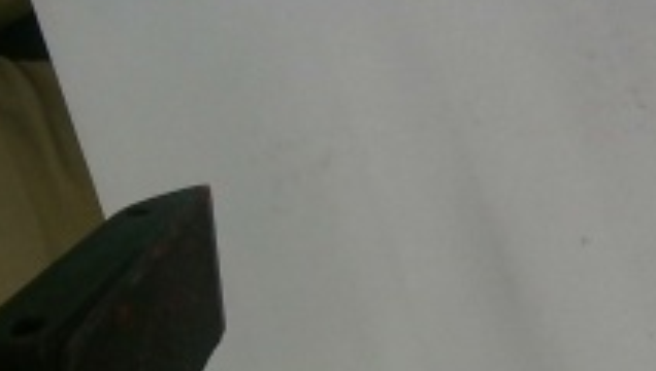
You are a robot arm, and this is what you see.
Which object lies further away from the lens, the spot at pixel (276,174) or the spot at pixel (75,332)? Measured from the camera, the farther of the spot at pixel (276,174) and the spot at pixel (75,332) is the spot at pixel (276,174).
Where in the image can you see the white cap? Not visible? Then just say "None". None
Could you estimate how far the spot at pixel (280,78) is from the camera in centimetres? The photo places the spot at pixel (280,78) at a depth of 25 cm.
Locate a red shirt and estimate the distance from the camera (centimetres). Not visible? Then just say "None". None
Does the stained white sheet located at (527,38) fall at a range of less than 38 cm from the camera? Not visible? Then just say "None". Yes
